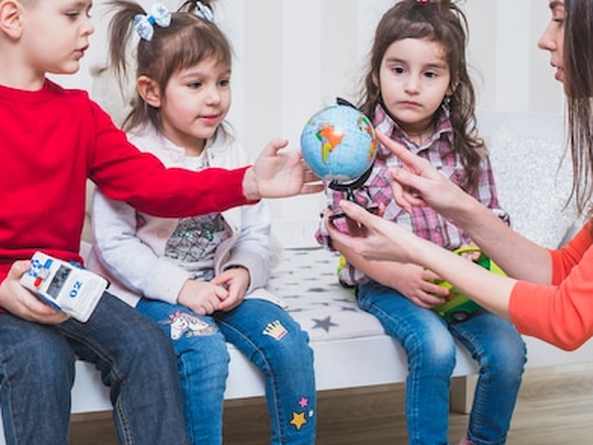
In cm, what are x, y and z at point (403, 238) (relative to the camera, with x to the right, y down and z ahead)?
(14, 2, 162)

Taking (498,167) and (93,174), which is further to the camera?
(498,167)

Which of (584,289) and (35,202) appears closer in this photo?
(584,289)

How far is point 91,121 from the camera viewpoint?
80.7 inches

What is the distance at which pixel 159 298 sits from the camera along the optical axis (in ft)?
6.77

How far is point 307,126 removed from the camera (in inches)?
73.9

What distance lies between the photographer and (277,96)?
10.2 ft

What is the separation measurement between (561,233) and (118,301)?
3.26ft

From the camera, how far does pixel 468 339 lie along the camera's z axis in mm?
2166

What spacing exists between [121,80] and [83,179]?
0.48 metres

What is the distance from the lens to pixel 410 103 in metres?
2.23

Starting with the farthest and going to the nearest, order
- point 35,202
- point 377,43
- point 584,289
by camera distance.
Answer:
point 377,43 → point 35,202 → point 584,289

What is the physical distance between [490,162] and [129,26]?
780 millimetres

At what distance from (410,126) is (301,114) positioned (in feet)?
2.82

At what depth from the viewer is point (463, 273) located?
1575mm

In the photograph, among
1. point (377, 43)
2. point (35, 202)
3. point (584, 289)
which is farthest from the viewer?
point (377, 43)

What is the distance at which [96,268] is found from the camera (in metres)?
2.17

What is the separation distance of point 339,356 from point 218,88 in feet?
1.68

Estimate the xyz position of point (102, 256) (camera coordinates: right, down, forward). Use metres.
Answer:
(-0.33, 0.06, 2.09)

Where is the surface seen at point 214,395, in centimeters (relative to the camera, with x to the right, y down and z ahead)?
(-13, 27, 196)

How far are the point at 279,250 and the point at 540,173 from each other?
0.59 m

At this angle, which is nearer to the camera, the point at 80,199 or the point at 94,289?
the point at 94,289

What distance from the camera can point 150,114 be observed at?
222 centimetres
